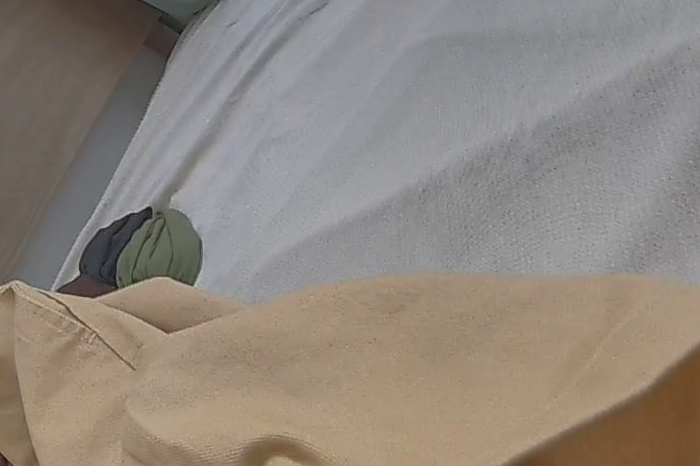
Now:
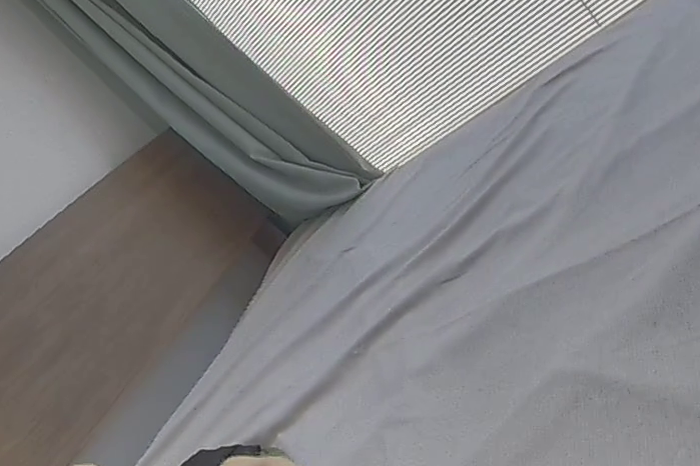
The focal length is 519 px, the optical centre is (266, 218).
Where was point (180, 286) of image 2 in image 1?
[78, 99]
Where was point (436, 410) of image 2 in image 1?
[302, 120]
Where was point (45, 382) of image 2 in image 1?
out of view
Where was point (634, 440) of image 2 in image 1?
[484, 79]
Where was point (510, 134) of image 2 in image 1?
out of view
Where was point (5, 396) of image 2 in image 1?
out of view
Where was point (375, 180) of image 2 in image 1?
out of view
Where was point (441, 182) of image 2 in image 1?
out of view
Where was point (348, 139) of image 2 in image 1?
out of view
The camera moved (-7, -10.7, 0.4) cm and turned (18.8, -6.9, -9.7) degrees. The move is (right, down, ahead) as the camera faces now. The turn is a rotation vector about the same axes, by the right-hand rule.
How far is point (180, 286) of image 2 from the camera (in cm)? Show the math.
Match in image 1: (78, 99)
Lens distortion: too large to triangulate
Depth ~ 126.0 cm
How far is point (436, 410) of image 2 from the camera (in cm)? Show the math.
Match in image 1: (302, 120)
Lens distortion: too large to triangulate
Depth ~ 46.5 cm
